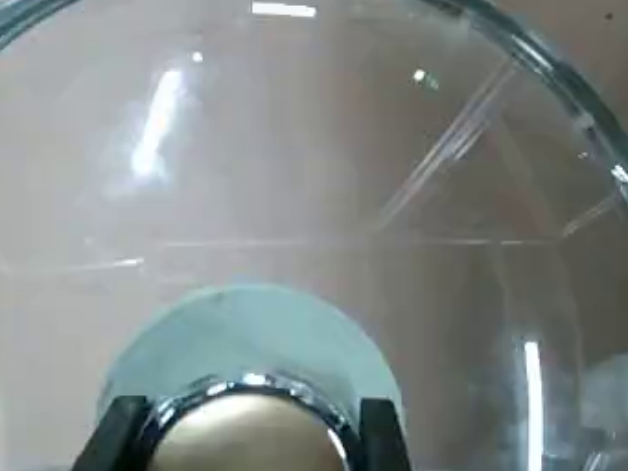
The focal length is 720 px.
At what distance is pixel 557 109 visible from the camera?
0.211 m

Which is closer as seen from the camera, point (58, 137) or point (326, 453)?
point (326, 453)

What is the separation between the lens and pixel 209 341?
5.93 inches

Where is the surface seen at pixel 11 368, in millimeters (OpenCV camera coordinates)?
(-175, 77, 413)

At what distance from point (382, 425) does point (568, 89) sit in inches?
4.51

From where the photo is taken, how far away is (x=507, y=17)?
195 mm

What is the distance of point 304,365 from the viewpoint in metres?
0.150

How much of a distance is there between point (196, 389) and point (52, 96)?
12.9 cm

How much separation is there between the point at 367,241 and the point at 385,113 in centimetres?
8.2

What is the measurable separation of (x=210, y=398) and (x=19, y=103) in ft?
0.426

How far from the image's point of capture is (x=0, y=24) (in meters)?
0.182

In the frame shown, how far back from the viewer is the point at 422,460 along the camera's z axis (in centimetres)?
36.0

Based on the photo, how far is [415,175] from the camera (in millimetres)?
388

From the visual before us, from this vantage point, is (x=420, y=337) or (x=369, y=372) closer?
(x=369, y=372)

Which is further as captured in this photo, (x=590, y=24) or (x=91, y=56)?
(x=590, y=24)

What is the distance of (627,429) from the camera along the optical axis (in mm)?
219

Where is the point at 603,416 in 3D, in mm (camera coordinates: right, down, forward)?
(91, 57, 231)

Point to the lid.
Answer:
[256, 100]
